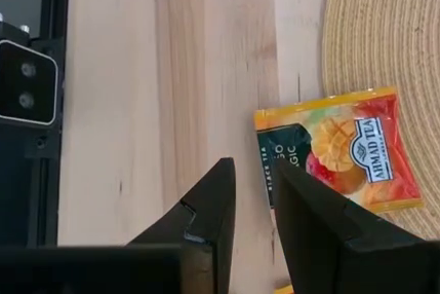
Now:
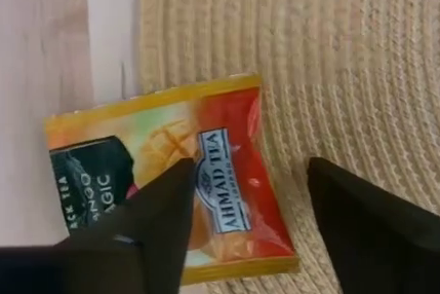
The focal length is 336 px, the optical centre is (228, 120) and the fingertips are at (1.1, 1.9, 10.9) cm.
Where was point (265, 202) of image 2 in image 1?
[402, 163]
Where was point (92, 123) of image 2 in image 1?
[284, 115]
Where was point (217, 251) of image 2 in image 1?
[367, 194]
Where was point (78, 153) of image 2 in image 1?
[275, 133]
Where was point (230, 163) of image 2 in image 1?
[382, 138]
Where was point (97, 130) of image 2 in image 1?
[287, 119]
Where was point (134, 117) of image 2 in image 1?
[312, 112]
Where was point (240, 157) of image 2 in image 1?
[388, 134]
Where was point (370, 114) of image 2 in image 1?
out of view
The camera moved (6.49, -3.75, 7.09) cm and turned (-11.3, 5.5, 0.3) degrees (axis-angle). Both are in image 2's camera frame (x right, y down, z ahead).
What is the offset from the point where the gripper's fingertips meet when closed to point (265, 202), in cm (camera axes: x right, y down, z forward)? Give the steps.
Same point in image 1: (402, 163)
Lens distortion: small
With the camera's turn undone = (402, 163) rotated by (11.3, -5.5, -0.3) degrees = (362, 95)
Shift in y = 95 − 202 = -107 px
Pixels from centre = 95 − 120 = -25 px
Depth = (focal length × move down − pixels from centre × move ahead) ÷ shift = (336 × (-3.75) − (-25) × 7.09) ÷ (-107) = (-1260 − (-177.25)) ÷ (-107) = -1082.75 ÷ (-107) = 10.1 cm
Right of the camera = (x − centre x) × depth ÷ focal length = (265 − 228) × 10.1 ÷ 336 = 1.1 cm
Down from the camera = (y − centre y) × depth ÷ focal length = (202 − 120) × 10.1 ÷ 336 = 2.5 cm
From the fingertips = (right, down, depth) − fingertips = (1.1, 2.5, 10.1) − (1.1, 1.9, 10.9) = (0.0, 0.6, -0.8) cm
Between the fingers? yes
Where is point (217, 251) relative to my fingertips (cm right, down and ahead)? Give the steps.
Same point in image 1: (367, 194)
Lens distortion: small
With the camera's turn undone = (367, 194) rotated by (11.3, -5.5, -0.3) degrees = (328, 125)
Shift in y = 125 − 251 = -126 px
Pixels from centre = 125 − 120 = 5 px
Depth = (focal length × move down − pixels from centre × move ahead) ÷ shift = (336 × (-3.75) − 5 × 7.09) ÷ (-126) = (-1260 − 35.45) ÷ (-126) = -1295.45 ÷ (-126) = 10.3 cm
Right of the camera = (x − centre x) × depth ÷ focal length = (217 − 228) × 10.3 ÷ 336 = -0.3 cm
Down from the camera = (y − centre y) × depth ÷ focal length = (251 − 120) × 10.3 ÷ 336 = 4.0 cm
From the fingertips = (right, down, depth) − fingertips = (-0.3, 4.0, 10.3) − (1.1, 1.9, 10.9) = (-1.4, 2.1, -0.6) cm
Between the fingers? no
